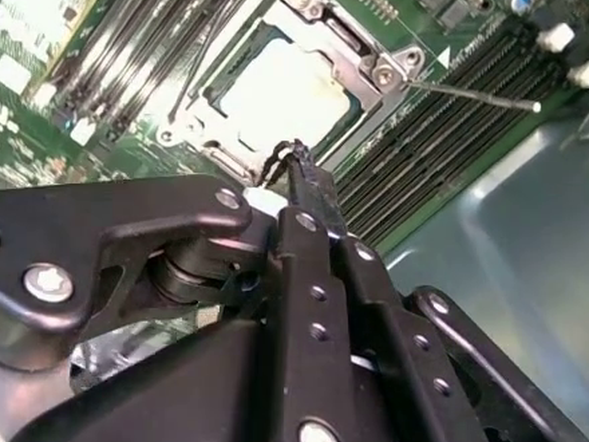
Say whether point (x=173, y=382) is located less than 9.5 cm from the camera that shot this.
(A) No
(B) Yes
(B) Yes
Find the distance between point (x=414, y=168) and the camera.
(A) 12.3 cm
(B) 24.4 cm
(B) 24.4 cm
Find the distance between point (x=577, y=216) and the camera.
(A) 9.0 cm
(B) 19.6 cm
(B) 19.6 cm
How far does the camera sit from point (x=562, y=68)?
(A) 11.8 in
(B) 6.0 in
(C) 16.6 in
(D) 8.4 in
(D) 8.4 in
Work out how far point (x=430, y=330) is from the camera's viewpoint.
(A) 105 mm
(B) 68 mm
(A) 105 mm
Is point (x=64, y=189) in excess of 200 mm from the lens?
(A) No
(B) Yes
(A) No
